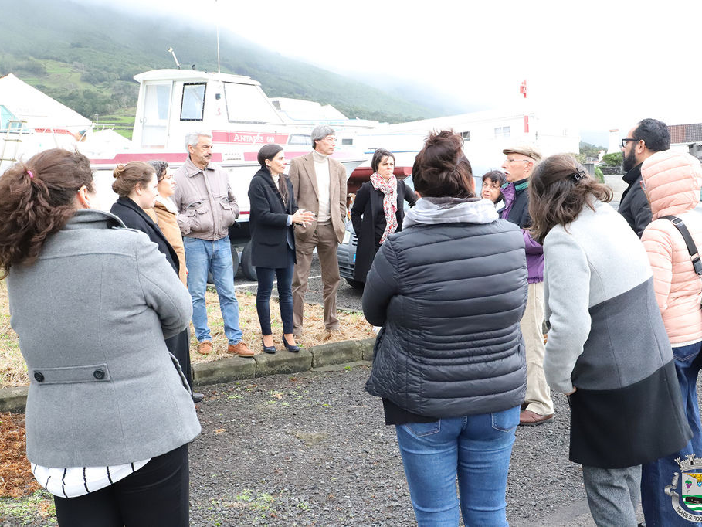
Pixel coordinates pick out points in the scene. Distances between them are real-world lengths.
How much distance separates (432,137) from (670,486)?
2002 mm

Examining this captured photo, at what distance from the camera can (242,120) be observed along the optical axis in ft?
45.5

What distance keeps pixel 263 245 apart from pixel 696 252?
3778 mm

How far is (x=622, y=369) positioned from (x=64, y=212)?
218 cm

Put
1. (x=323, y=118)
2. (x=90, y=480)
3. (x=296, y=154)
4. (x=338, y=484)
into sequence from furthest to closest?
(x=323, y=118)
(x=296, y=154)
(x=338, y=484)
(x=90, y=480)

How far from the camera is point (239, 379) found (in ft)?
19.1

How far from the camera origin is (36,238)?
6.47 ft

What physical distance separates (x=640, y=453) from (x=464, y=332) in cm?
96

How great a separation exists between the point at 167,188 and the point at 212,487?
2521mm

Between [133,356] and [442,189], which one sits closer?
[133,356]

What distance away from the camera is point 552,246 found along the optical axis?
8.68 ft

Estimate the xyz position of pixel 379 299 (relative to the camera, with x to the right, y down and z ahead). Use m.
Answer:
(0.11, 0.14, 2.45)

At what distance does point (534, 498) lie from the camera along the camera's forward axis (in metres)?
3.79

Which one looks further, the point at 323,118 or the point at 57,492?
the point at 323,118

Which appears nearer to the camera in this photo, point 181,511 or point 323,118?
point 181,511

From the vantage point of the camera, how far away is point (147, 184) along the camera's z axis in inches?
158

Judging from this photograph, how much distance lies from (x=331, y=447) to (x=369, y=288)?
7.49 feet

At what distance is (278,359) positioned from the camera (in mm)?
6000

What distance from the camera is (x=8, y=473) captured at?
392 centimetres

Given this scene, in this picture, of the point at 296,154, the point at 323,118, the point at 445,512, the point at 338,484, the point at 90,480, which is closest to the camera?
the point at 90,480

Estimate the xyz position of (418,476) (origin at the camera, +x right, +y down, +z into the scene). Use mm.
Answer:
(256, 812, 2456)

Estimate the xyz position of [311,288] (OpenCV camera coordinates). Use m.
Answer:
(-0.63, 0.40, 10.34)

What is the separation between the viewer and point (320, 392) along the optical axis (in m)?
5.54
